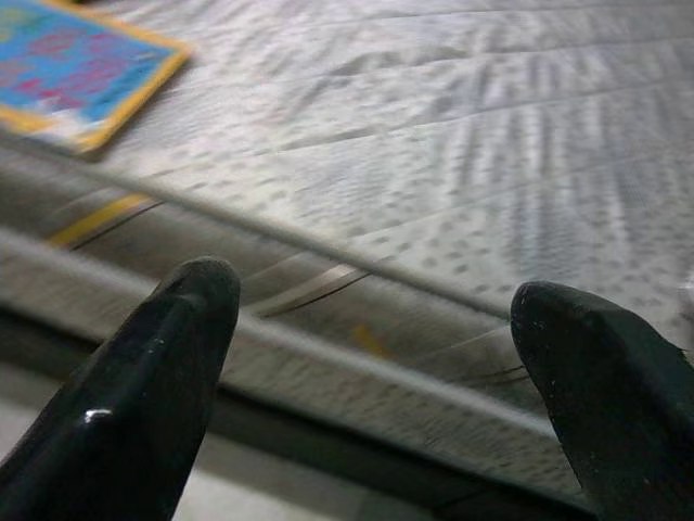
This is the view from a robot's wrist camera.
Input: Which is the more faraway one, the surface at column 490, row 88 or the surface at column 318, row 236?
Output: surface at column 490, row 88
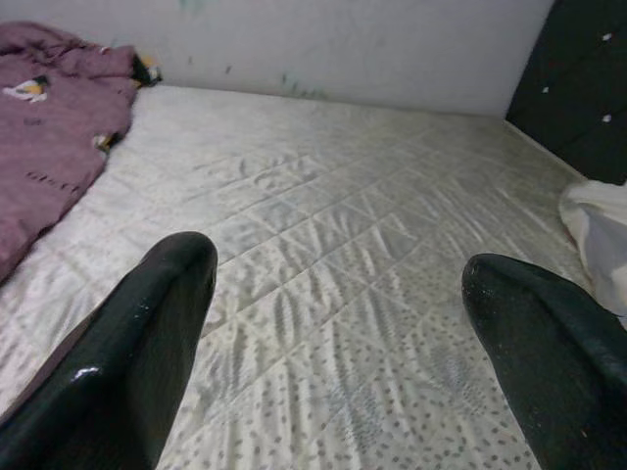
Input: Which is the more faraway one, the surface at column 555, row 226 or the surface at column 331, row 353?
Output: surface at column 555, row 226
